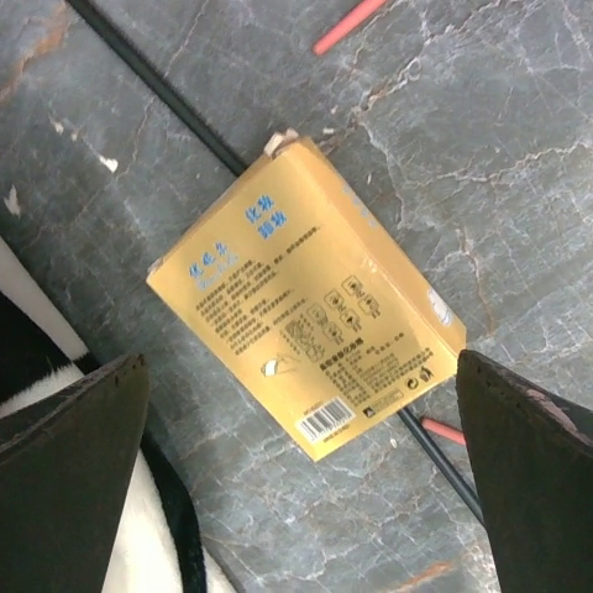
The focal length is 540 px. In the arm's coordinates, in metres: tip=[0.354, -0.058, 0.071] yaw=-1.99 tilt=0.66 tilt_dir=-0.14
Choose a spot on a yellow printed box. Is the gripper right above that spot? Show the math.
Yellow printed box: at (307, 308)
Going straight down, the gripper lands at: (315, 339)
Offset right in the image ≈ -0.002 m
Offset up in the image ≈ 0.010 m
Image right, in the arm's axes = (cos(yaw), sin(yaw)) = (cos(-1.99), sin(-1.99)) = (-0.407, -0.913)
Image up, in the arm's axes = (-sin(yaw), cos(yaw)) = (0.913, -0.407)
Move = offset right × image right + offset up × image up = -0.002 × (-0.407, -0.913) + 0.010 × (0.913, -0.407) = (0.010, -0.002) m
New position = tip + move = (0.354, -0.058) + (0.010, -0.002) = (0.364, -0.060) m
Length of the move = √(0.010² + (-0.002)²) = 0.010 m
Lined up (within 0.02 m)? 0.010 < 0.02, so yes
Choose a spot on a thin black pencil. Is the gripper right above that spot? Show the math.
Thin black pencil: at (169, 93)
Going straight down, the gripper lands at: (315, 339)
Offset right in the image ≈ -0.059 m
Offset up in the image ≈ 0.079 m
Image right, in the arm's axes = (cos(yaw), sin(yaw)) = (cos(-1.99), sin(-1.99)) = (-0.407, -0.913)
Image up, in the arm's axes = (-sin(yaw), cos(yaw)) = (0.913, -0.407)
Move = offset right × image right + offset up × image up = -0.059 × (-0.407, -0.913) + 0.079 × (0.913, -0.407) = (0.096, 0.022) m
New position = tip + move = (0.354, -0.058) + (0.096, 0.022) = (0.450, -0.036) m
Length of the move = √(0.096² + 0.022²) = 0.098 m
Lined up (within 0.02 m)? 0.098 ≥ 0.02, so no
